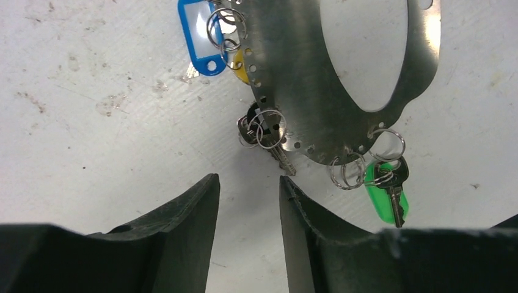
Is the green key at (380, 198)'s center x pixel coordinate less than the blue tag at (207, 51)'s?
no
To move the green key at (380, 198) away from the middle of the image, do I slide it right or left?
right
